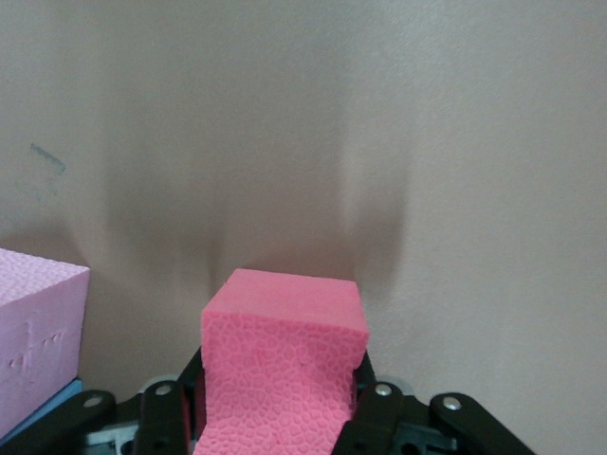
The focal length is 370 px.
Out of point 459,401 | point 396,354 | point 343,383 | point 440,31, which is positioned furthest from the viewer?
point 396,354

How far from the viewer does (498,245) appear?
0.175 m

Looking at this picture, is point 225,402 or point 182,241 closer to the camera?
point 225,402

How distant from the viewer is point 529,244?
0.571 ft

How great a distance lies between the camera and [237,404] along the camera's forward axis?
13.3 centimetres

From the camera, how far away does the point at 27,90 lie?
0.576ft

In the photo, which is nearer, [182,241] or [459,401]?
[459,401]

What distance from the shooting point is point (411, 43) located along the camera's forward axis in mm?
163

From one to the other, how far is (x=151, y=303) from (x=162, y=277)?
0.016 meters

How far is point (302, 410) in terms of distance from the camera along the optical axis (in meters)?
0.132

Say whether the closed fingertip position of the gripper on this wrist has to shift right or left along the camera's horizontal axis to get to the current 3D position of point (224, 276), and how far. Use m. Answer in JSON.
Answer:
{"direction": "left", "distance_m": 0.031}

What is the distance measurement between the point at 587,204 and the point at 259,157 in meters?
0.155

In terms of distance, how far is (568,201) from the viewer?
0.170m

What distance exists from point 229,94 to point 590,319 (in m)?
0.205

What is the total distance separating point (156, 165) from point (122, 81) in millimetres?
42

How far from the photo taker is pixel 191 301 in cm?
18.8

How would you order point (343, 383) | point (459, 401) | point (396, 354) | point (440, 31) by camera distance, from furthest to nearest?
point (396, 354) > point (440, 31) > point (343, 383) > point (459, 401)

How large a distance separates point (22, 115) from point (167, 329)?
0.417 feet

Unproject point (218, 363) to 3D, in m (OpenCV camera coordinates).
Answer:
(-0.031, 0.047, 0.131)

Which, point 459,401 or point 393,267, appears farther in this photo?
point 393,267

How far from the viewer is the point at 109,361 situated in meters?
0.196

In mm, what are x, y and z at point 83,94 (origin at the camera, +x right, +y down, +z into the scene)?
(-106, -66, 174)

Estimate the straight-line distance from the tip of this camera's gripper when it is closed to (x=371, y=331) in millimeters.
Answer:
49

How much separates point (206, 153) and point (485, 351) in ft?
0.553

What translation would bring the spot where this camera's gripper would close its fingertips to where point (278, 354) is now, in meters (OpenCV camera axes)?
(0.000, -0.019, -0.035)

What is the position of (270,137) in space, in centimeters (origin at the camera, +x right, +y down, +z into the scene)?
(-1.7, -4.4, 17.3)

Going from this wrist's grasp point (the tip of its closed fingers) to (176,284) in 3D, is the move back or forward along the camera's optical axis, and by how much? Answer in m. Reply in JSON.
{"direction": "forward", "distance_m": 0.022}
